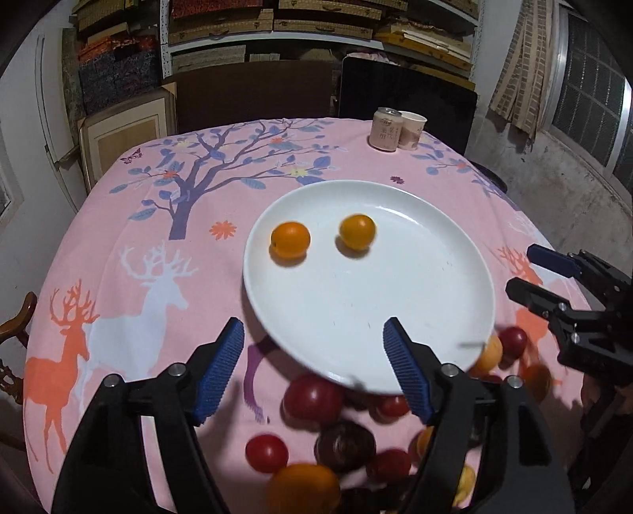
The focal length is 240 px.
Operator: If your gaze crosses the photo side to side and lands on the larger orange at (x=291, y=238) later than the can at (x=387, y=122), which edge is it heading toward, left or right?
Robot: Left
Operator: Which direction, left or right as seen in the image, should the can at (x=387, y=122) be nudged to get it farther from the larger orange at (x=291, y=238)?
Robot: Right
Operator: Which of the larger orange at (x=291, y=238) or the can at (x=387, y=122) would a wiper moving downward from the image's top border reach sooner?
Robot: The can
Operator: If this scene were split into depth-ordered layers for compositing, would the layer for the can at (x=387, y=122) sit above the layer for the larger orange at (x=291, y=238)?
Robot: No
